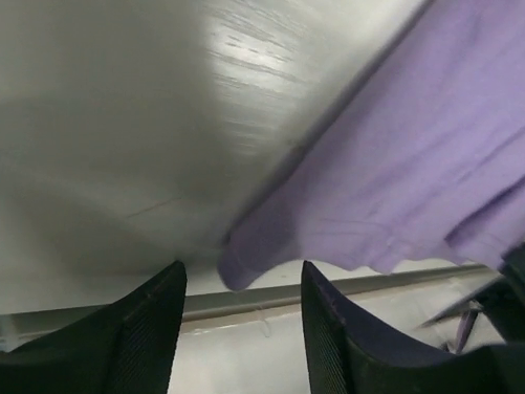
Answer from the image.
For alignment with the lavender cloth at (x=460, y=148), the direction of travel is right.
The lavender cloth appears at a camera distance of 15.4 centimetres.
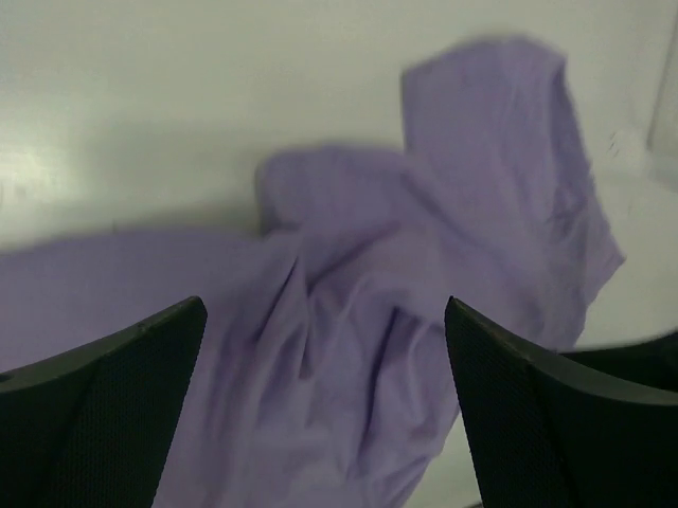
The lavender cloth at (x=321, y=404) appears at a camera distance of 32.8 centimetres.
